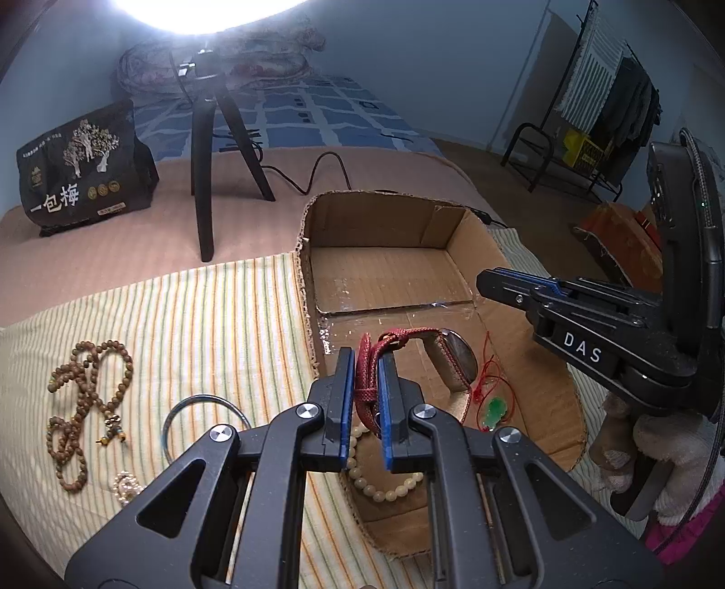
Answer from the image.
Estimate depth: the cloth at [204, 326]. 19.8 cm
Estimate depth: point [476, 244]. 26.5 cm
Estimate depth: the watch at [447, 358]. 12.3 cm
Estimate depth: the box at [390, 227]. 27.6 cm
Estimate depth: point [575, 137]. 134.0 cm
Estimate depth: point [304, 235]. 20.4 cm
